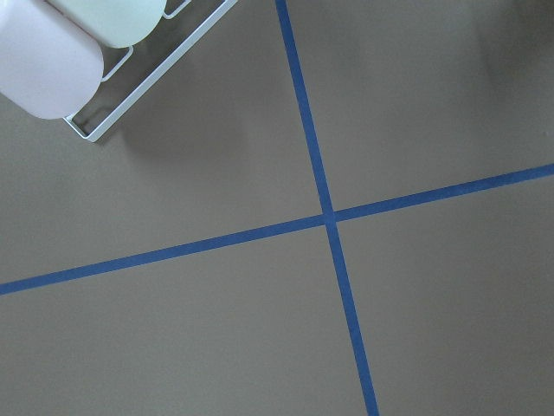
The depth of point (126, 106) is 38.1cm.
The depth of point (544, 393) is 35.0cm.
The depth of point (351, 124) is 37.2cm.
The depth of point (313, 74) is 37.6cm.
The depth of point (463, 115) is 36.6cm.
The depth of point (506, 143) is 36.3cm.
